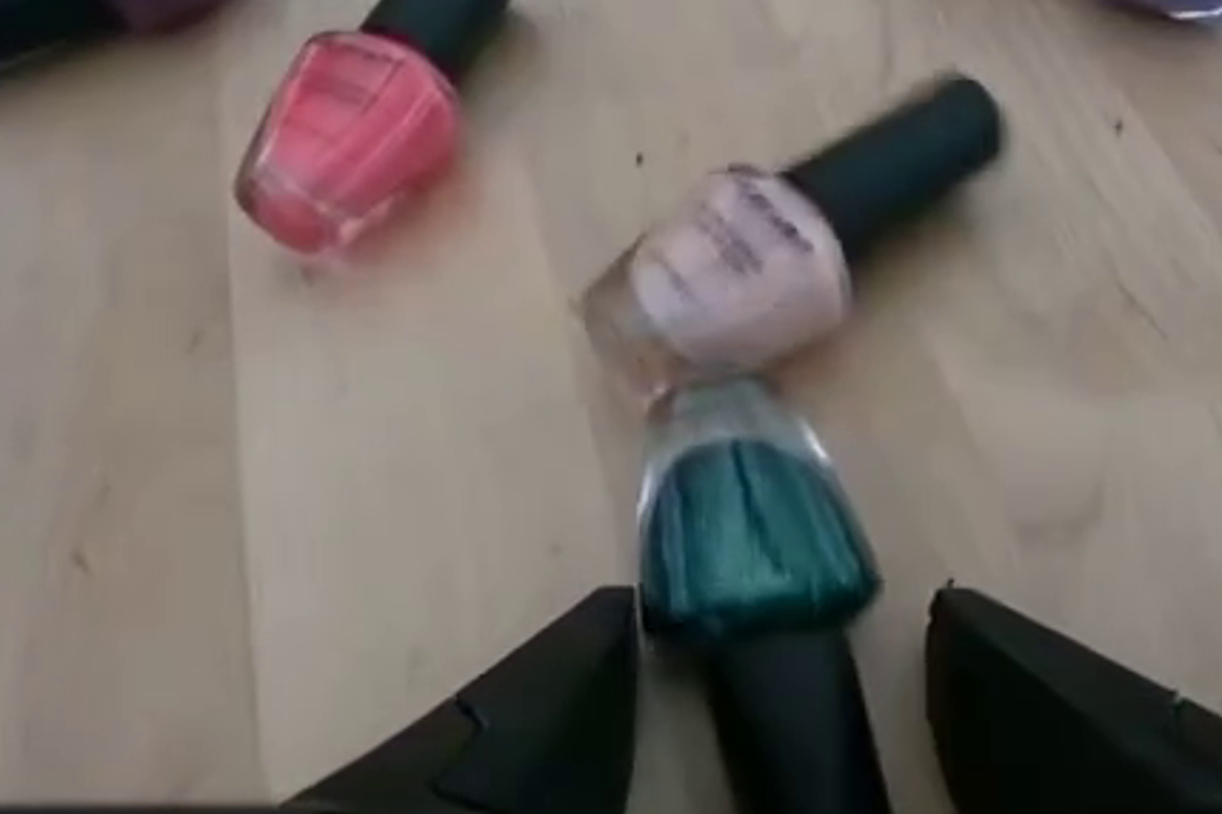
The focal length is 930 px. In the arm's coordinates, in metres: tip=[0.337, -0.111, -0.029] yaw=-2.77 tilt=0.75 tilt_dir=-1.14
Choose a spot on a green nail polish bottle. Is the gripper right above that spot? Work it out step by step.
Green nail polish bottle: pixel (758, 558)
Where the gripper would land: (778, 618)
Gap right in the image ≈ -0.003 m
Gap up in the image ≈ -0.001 m
Image right, in the arm's axes = (cos(yaw), sin(yaw)) = (cos(-2.77), sin(-2.77)) = (-0.932, -0.363)
Image up, in the arm's axes = (-sin(yaw), cos(yaw)) = (0.363, -0.932)
Move = gap right × image right + gap up × image up = -0.003 × (-0.932, -0.363) + (-0.001) × (0.363, -0.932) = (0.002, 0.002) m
New position = tip + move = (0.337, -0.111) + (0.002, 0.002) = (0.339, -0.109) m
Length of the move = √(0.002² + 0.002²) = 0.003 m
Lined up (within 0.02 m)? 0.003 < 0.02, so yes
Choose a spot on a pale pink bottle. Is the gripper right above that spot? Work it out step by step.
Pale pink bottle: pixel (740, 258)
Where the gripper would land: (778, 618)
Gap right in the image ≈ -0.003 m
Gap up in the image ≈ 0.028 m
Image right, in the arm's axes = (cos(yaw), sin(yaw)) = (cos(-2.77), sin(-2.77)) = (-0.932, -0.363)
Image up, in the arm's axes = (-sin(yaw), cos(yaw)) = (0.363, -0.932)
Move = gap right × image right + gap up × image up = -0.003 × (-0.932, -0.363) + 0.028 × (0.363, -0.932) = (0.013, -0.025) m
New position = tip + move = (0.337, -0.111) + (0.013, -0.025) = (0.350, -0.136) m
Length of the move = √(0.013² + (-0.025)²) = 0.028 m
Lined up (within 0.02 m)? 0.028 ≥ 0.02, so no
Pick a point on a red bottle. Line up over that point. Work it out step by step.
Red bottle: pixel (349, 138)
Where the gripper would land: (778, 618)
Gap right in the image ≈ -0.046 m
Gap up in the image ≈ 0.046 m
Image right, in the arm's axes = (cos(yaw), sin(yaw)) = (cos(-2.77), sin(-2.77)) = (-0.932, -0.363)
Image up, in the arm's axes = (-sin(yaw), cos(yaw)) = (0.363, -0.932)
Move = gap right × image right + gap up × image up = -0.046 × (-0.932, -0.363) + 0.046 × (0.363, -0.932) = (0.060, -0.026) m
New position = tip + move = (0.337, -0.111) + (0.060, -0.026) = (0.397, -0.137) m
Length of the move = √(0.060² + (-0.026)²) = 0.065 m
Lined up already (within 0.02 m)? 0.065 ≥ 0.02, so no
